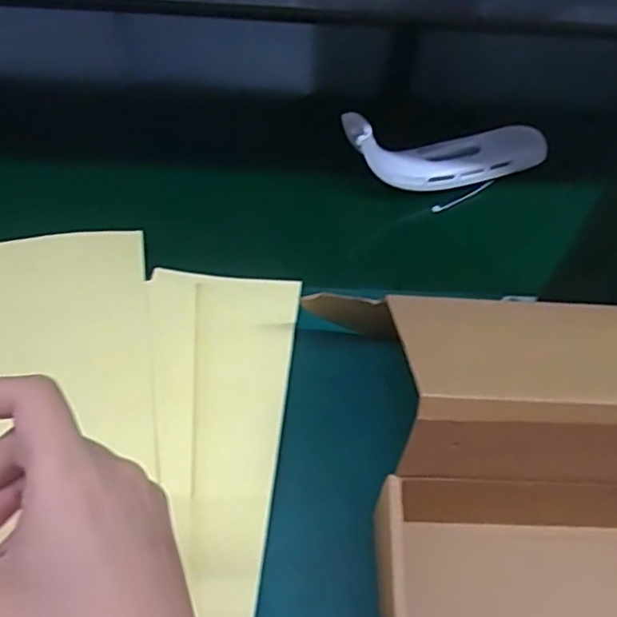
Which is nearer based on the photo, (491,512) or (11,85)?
(491,512)

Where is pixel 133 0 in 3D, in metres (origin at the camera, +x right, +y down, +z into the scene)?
(-0.198, -0.349, 0.703)

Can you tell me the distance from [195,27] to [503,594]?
66.9 cm

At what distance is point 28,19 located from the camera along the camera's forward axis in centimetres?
72.8

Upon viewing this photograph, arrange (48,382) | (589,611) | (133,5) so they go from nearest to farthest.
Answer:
(48,382) < (589,611) < (133,5)

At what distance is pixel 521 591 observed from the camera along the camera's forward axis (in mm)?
347

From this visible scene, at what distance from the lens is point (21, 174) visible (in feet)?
1.747

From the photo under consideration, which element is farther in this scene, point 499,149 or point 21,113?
point 21,113

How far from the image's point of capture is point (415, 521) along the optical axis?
0.361 metres

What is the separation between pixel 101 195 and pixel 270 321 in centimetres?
24.0

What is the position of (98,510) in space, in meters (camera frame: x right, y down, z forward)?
(-0.068, 0.066, 0.201)

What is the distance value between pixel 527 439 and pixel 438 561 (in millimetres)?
113

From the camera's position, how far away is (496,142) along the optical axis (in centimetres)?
56.5

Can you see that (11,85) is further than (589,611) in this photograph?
Yes

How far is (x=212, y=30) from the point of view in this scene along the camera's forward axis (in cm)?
74.0

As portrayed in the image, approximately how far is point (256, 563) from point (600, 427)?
0.630 ft

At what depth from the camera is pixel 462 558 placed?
0.355 meters

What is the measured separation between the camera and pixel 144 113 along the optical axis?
1.099 metres

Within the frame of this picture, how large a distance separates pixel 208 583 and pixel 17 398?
0.552 ft

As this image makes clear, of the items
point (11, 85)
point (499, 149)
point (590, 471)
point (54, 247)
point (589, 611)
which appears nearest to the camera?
point (590, 471)

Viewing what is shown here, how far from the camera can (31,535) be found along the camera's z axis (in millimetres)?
198

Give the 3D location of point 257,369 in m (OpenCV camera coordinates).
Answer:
(-0.034, 0.041, 0.415)

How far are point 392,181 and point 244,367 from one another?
0.678ft
